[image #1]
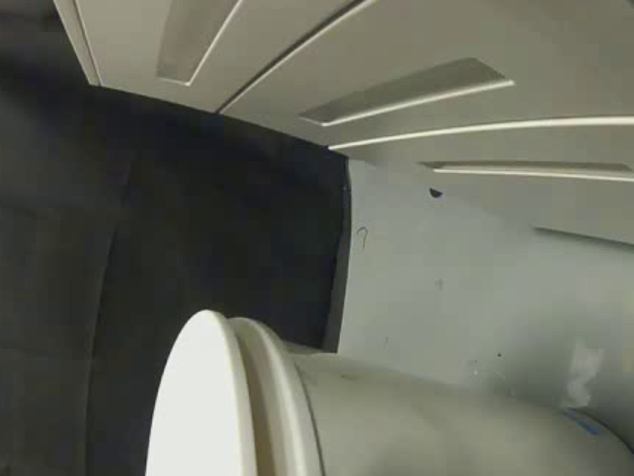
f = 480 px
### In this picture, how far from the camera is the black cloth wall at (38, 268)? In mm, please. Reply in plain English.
The distance from the camera to the black cloth wall at (38, 268) is 845 mm.

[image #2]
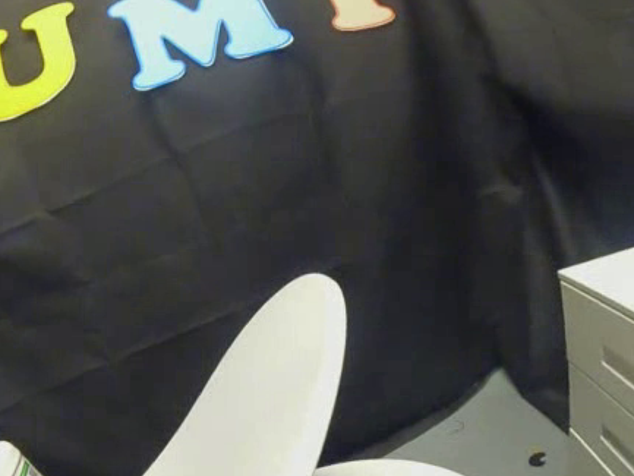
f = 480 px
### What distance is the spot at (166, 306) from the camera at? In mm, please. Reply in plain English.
The distance between the lens and the spot at (166, 306) is 959 mm.

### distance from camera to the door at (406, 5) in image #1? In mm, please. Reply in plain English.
The camera depth at the door at (406, 5) in image #1 is 146 mm.

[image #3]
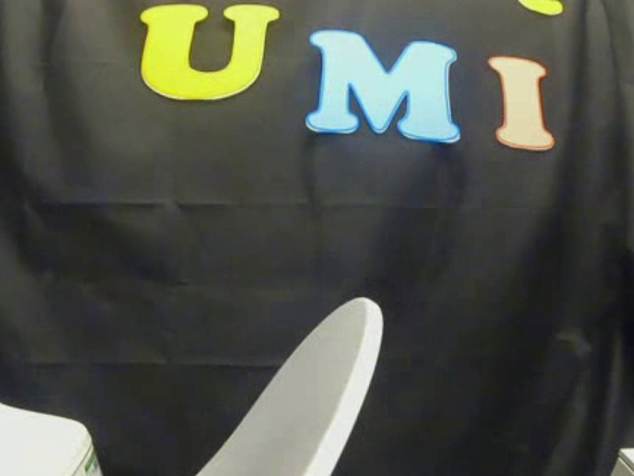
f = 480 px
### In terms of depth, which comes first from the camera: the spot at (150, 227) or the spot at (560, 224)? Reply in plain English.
Out of the spot at (150, 227) and the spot at (560, 224), closest to the camera is the spot at (150, 227).

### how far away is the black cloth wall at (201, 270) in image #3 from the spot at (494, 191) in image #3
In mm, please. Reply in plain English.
The Euclidean distance from the spot at (494, 191) in image #3 to the black cloth wall at (201, 270) in image #3 measures 703 mm.

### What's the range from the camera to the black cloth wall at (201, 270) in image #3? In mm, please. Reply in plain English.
The estimated depth of the black cloth wall at (201, 270) in image #3 from the camera is 991 mm.

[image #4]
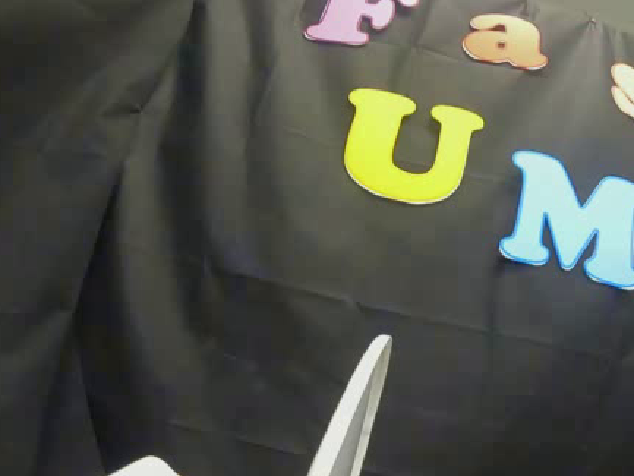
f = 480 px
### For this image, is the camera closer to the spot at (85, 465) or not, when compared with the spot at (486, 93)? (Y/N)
Y

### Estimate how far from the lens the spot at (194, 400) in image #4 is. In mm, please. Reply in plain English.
Judging by eye, the spot at (194, 400) in image #4 is 967 mm from the camera.

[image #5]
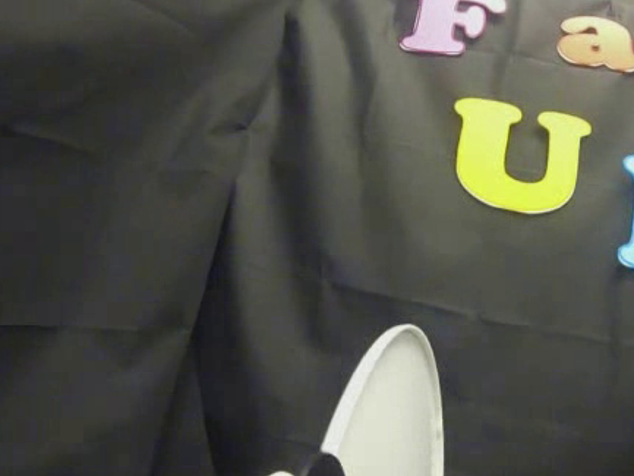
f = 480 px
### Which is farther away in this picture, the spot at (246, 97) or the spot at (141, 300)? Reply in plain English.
Comparing the spot at (246, 97) with the spot at (141, 300), the object at greater depth is the spot at (246, 97).

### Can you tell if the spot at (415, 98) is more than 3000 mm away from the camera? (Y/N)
N

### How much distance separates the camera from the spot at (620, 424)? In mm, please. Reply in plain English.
The spot at (620, 424) appears at a camera distance of 774 mm.

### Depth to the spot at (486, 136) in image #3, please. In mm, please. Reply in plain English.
The z-distance from the camera to the spot at (486, 136) in image #3 is 1097 mm.

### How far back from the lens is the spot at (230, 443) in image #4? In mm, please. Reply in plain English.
The photo places the spot at (230, 443) in image #4 at a depth of 934 mm.

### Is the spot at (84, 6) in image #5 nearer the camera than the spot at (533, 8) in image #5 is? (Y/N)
Y

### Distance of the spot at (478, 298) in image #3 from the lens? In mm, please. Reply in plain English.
The depth of the spot at (478, 298) in image #3 is 1081 mm.

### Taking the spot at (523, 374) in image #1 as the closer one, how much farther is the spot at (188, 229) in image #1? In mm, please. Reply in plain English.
From the viewpoint, the spot at (188, 229) in image #1 is farther than the spot at (523, 374) in image #1 by approximately 473 mm.

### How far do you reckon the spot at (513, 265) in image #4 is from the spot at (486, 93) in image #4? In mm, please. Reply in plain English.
From the spot at (513, 265) in image #4 to the spot at (486, 93) in image #4 it is 536 mm.

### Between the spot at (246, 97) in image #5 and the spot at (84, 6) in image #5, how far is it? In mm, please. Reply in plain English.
Taking depth into account, the spot at (84, 6) in image #5 and the spot at (246, 97) in image #5 are 526 mm apart.

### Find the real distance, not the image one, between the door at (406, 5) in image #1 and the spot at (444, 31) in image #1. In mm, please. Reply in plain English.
Between the door at (406, 5) in image #1 and the spot at (444, 31) in image #1, the distance is 20 mm.

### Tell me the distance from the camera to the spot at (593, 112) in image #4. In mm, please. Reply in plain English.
The camera sees the spot at (593, 112) in image #4 at a depth of 1120 mm.

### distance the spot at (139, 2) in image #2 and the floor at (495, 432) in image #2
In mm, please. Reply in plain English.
The direct distance between the spot at (139, 2) in image #2 and the floor at (495, 432) in image #2 works out to 1408 mm.

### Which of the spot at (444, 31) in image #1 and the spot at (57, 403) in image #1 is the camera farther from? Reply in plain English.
Between the spot at (444, 31) in image #1 and the spot at (57, 403) in image #1, the greater distance from the camera belongs to the spot at (57, 403) in image #1.

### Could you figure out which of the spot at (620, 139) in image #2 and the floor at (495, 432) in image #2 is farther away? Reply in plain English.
When the spot at (620, 139) in image #2 and the floor at (495, 432) in image #2 are compared by camera distance, the farther is the floor at (495, 432) in image #2.

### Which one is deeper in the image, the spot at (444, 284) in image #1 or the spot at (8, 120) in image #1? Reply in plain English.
Ranking the spot at (8, 120) in image #1 and the spot at (444, 284) in image #1 by depth, the farther comes out as the spot at (8, 120) in image #1.

